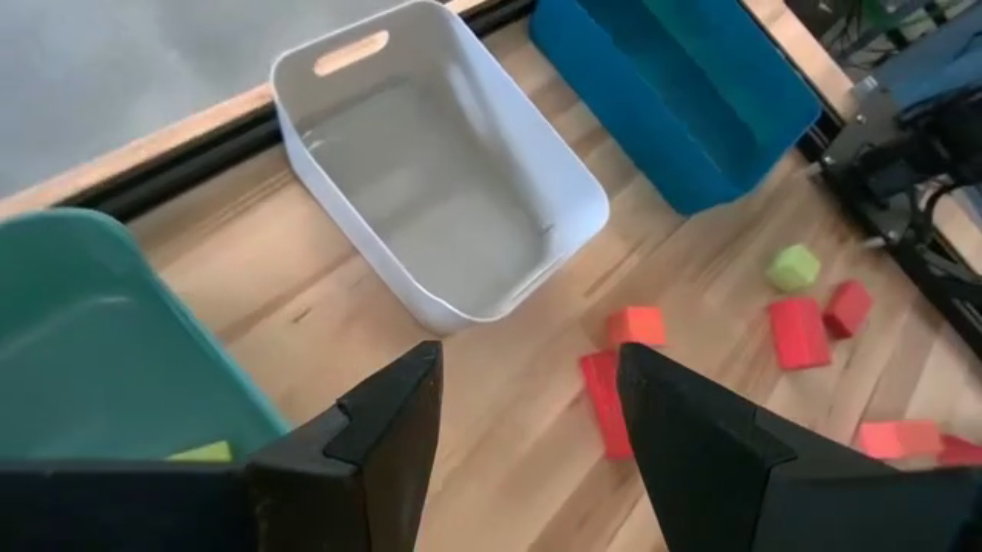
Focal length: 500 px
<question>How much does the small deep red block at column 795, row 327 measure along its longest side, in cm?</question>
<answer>6.1cm</answer>
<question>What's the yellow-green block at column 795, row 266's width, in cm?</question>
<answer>4.3cm</answer>
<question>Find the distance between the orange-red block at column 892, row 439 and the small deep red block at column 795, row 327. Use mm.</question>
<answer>131mm</answer>
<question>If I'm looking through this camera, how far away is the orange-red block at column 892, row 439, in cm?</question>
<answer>43.5cm</answer>
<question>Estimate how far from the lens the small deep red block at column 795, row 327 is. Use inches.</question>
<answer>17.2in</answer>
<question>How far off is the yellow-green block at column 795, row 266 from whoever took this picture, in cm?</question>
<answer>45.6cm</answer>
